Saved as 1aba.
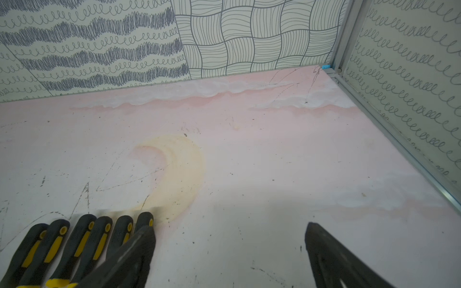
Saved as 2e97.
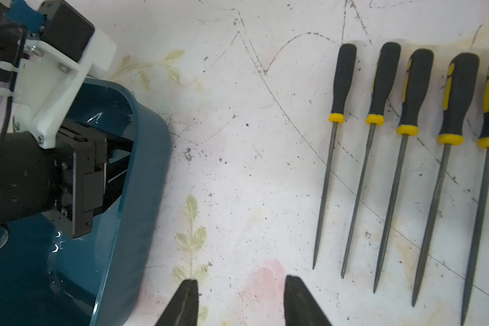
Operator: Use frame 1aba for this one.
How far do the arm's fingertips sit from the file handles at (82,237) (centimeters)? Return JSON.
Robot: {"answer_cm": 18.8}
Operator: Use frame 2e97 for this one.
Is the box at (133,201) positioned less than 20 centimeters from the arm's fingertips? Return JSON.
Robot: {"answer": true}
